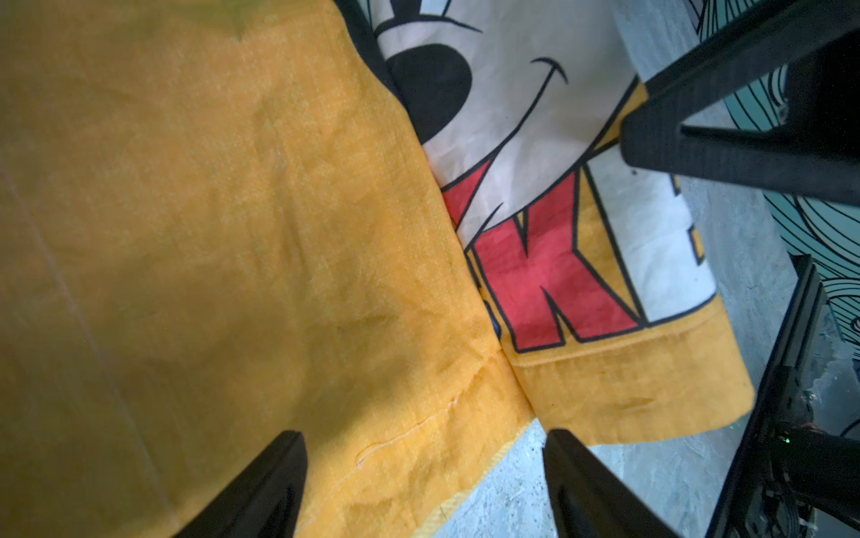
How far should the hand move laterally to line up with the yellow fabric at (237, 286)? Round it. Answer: Left 8 cm.
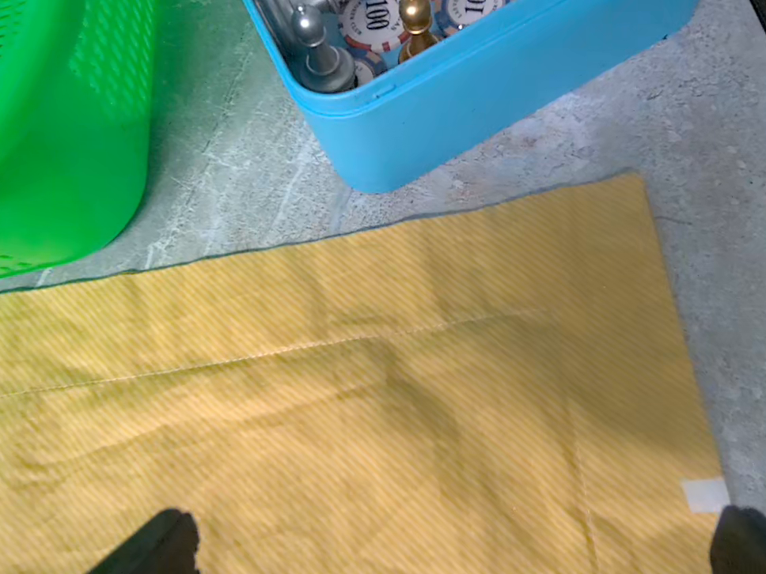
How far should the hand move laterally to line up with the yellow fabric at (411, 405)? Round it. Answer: Left 1 cm.
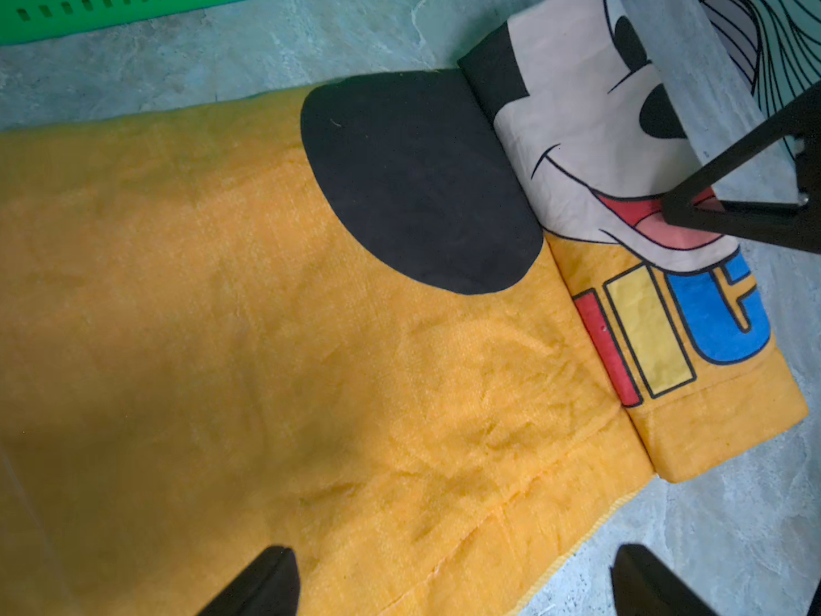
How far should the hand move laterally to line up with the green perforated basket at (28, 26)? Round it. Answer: Left 18 cm.
